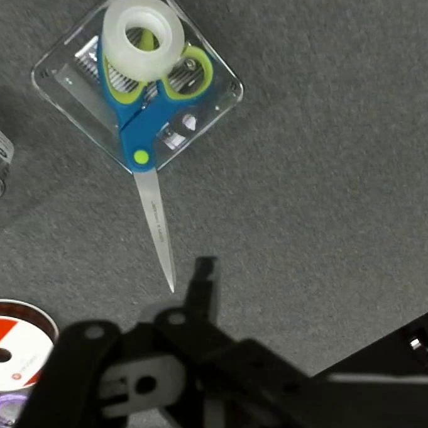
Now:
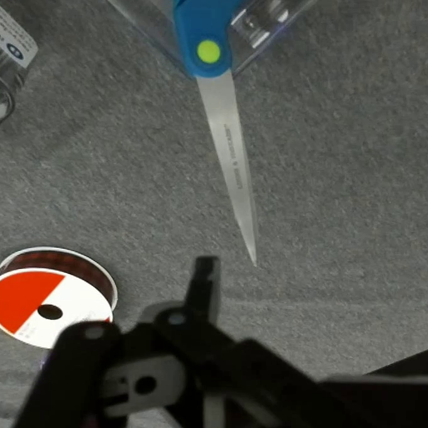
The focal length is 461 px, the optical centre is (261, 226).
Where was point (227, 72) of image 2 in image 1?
[153, 169]
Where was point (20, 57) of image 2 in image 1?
[5, 156]
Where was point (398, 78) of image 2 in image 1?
[271, 168]
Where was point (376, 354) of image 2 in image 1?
hidden
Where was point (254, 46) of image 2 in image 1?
[172, 148]
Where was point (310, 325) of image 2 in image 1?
hidden
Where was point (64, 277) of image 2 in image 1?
[16, 322]
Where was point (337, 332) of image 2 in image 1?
hidden
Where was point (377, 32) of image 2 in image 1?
[254, 139]
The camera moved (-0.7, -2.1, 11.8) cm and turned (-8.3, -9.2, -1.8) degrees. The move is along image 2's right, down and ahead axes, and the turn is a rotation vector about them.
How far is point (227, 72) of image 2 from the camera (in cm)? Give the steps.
Same point in image 1: (153, 169)
Lens distortion: small
Corrected for the turn = (153, 169) rotated by (8.3, 9.2, 1.8) degrees = (230, 99)
Shift in y = 99 − 72 = 27 px
Pixels from centre = 99 − 226 = -127 px
Depth = (focal length × move down − pixels from centre × move ahead) / shift = (461 × (-2.1) − (-127) × 11.8) / 27 = (-968.1 − (-1498.6)) / 27 = 530.5 / 27 = 19.6 cm
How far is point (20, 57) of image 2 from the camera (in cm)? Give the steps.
Same point in image 1: (5, 156)
Lens distortion: small
Corrected for the turn = (5, 156) rotated by (8.3, 9.2, 1.8) degrees = (91, 87)
Shift in x = 91 − 20 = 71 px
Pixels from centre = 91 − 261 = -170 px
Depth = (focal length × move right − pixels from centre × move ahead) / shift = (461 × (-0.7) − (-170) × 11.8) / 71 = (-322.7 − (-2006)) / 71 = 1683.3 / 71 = 23.7 cm
